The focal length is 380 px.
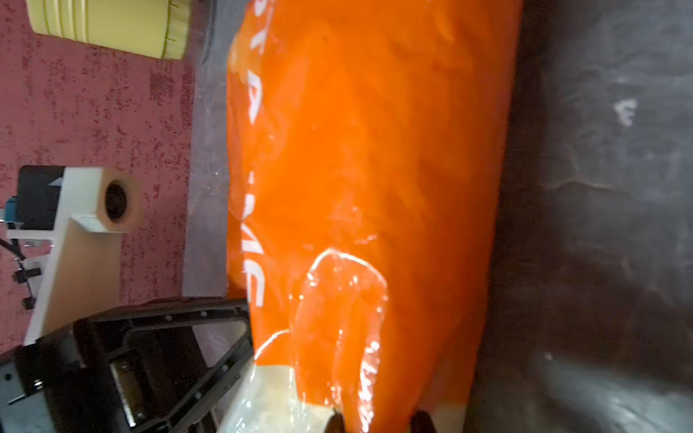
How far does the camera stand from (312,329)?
0.087 metres

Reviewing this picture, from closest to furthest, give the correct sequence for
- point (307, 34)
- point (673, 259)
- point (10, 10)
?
point (673, 259)
point (307, 34)
point (10, 10)

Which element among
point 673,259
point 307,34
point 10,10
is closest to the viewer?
point 673,259

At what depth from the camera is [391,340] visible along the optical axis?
0.250ft

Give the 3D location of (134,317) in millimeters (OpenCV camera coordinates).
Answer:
(-96, 43, 179)

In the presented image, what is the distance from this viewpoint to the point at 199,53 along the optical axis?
1.487 ft

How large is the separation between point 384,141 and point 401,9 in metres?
0.027

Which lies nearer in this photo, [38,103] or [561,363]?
[561,363]

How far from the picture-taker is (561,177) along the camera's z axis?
0.093 meters

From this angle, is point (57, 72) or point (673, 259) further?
point (57, 72)

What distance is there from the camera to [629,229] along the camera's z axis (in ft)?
0.263

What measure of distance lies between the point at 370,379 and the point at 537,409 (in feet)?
0.177

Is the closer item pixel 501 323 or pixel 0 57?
pixel 501 323

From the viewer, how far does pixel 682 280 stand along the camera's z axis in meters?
0.072

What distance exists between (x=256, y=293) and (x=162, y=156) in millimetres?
544

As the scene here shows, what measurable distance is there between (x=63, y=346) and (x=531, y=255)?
19.1cm

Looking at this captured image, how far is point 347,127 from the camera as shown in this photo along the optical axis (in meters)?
0.084

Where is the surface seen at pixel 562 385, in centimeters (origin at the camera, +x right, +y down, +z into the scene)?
(5.5, 4.0, 9.2)

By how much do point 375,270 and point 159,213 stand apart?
0.595 m

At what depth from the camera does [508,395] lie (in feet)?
0.345

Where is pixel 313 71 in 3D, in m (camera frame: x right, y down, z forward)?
(-0.008, -0.033, 0.093)

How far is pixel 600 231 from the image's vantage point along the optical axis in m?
0.085
